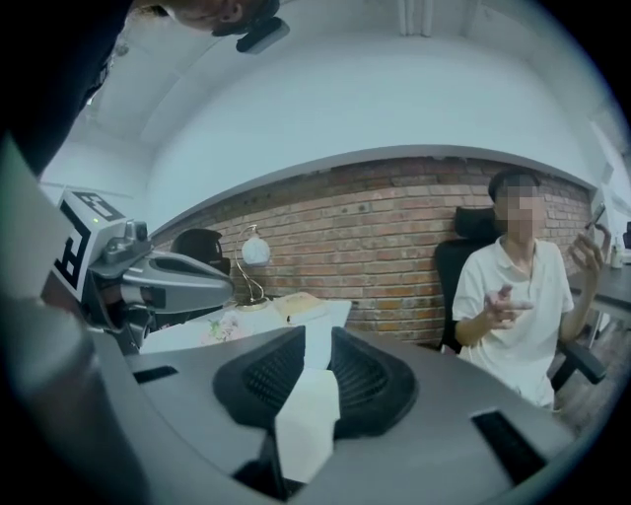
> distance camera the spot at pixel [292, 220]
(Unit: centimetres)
Around 81.3cm
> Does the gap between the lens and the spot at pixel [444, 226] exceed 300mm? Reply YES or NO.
YES
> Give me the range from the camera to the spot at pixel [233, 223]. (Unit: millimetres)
Around 961mm
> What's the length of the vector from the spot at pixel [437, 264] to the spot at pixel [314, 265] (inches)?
Around 23.5in
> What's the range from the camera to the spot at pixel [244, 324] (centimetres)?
Around 38.5cm
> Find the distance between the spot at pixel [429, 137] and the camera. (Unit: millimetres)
Around 461mm
